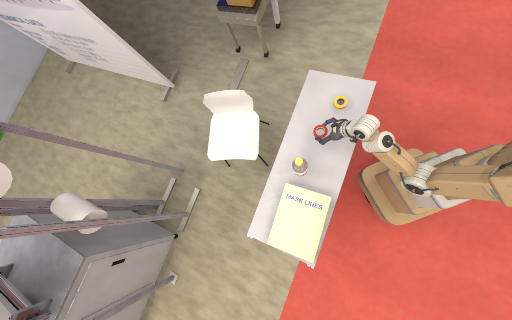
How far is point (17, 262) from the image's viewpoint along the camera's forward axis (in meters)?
1.321

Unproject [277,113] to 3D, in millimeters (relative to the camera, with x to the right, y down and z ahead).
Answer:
(237, -514, 2151)

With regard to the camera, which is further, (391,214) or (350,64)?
(350,64)

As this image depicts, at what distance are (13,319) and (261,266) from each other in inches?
62.47

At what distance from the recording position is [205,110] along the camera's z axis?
2.397 m

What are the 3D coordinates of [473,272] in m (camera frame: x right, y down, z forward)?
(1.656, 0.857, 1.483)

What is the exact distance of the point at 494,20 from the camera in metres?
1.803

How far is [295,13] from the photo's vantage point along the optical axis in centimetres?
236.1

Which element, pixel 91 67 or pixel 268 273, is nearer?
pixel 268 273

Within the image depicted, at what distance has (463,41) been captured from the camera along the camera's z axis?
183.2 centimetres

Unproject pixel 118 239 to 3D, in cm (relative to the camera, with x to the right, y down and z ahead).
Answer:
(-109.8, 63.5, 155.5)

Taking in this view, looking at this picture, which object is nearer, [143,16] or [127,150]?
[127,150]

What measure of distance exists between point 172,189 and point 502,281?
9.737ft

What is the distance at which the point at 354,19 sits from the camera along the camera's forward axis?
215.3 centimetres

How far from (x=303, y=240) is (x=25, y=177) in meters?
4.279

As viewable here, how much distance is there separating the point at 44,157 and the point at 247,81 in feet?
10.794

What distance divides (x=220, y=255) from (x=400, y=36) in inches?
113.92

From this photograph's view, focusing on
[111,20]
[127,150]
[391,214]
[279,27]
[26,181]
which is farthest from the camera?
[111,20]

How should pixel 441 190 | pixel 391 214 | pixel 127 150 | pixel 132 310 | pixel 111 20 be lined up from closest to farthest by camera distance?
pixel 441 190 → pixel 391 214 → pixel 132 310 → pixel 127 150 → pixel 111 20

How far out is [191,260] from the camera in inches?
80.77

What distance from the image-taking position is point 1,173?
0.803 meters

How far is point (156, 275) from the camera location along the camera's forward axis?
197.1 cm

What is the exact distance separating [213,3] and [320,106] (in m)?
2.762
